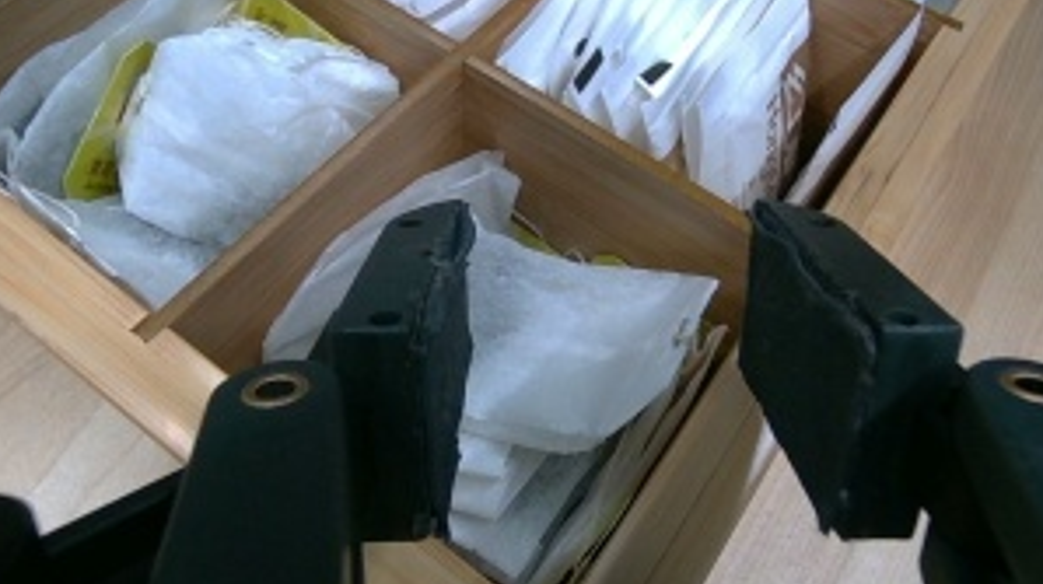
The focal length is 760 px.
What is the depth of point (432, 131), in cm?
13.9
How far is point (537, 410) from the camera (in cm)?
11.8
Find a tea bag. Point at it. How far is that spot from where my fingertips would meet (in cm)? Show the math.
Where the fingertips would meet: at (590, 250), depth ≈ 10.8 cm
Tea bag: at (253, 99), depth ≈ 13.4 cm
Ahead = object depth − fingertip depth = 13.4 − 10.8 = 2.6 cm
Right of the fingertips ≈ -5.8 cm
Down from the fingertips ≈ -2.8 cm
Straight-line distance = √(ahead² + right² + down²) = √(2.6² + (-5.8)² + (-2.8)²) = 6.9 cm
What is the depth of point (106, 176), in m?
0.144
